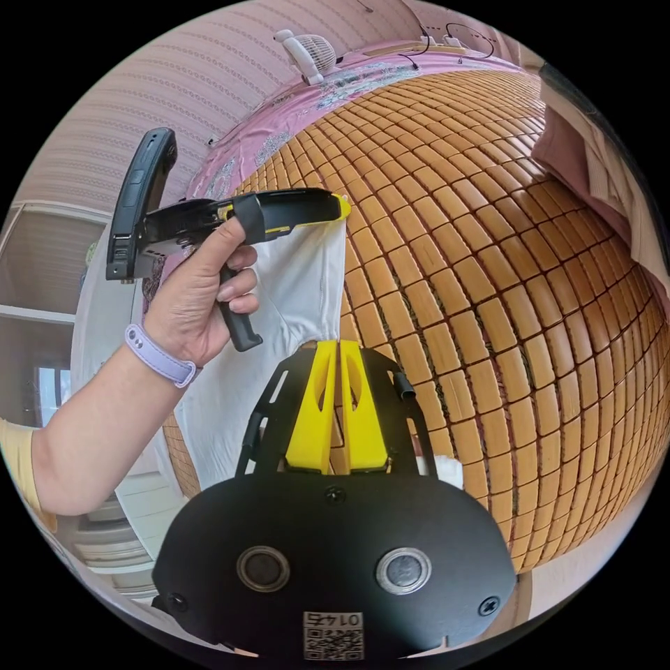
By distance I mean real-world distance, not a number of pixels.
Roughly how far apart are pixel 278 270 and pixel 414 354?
0.197 metres

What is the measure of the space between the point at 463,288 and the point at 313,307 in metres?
0.149

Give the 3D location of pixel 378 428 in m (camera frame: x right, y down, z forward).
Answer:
(0.016, 0.032, 0.067)

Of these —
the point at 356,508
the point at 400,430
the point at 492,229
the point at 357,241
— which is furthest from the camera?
the point at 357,241

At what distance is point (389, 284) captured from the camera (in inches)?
6.72

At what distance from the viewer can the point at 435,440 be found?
13.8 cm

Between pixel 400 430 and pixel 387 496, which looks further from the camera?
pixel 400 430

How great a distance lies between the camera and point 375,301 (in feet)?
0.577

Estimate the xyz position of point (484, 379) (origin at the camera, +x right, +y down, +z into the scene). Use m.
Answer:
(0.115, 0.029, 0.124)

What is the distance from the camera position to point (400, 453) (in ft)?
0.191

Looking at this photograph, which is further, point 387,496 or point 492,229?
point 492,229

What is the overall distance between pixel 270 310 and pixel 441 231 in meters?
0.218

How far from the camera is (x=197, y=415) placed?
368mm

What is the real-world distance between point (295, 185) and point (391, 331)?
280 mm

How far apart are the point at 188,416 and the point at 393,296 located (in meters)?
0.543

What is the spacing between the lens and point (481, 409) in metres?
0.123

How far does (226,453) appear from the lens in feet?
0.976

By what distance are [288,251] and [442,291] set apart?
0.190m

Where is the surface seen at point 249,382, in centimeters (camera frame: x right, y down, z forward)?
(-12.8, 6.0, 26.9)

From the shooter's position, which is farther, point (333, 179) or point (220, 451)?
point (220, 451)

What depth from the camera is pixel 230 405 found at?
0.295 meters

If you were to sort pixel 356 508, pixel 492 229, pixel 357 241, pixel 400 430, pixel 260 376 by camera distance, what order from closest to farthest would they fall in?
pixel 356 508
pixel 400 430
pixel 492 229
pixel 357 241
pixel 260 376

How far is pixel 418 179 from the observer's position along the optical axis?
159 mm
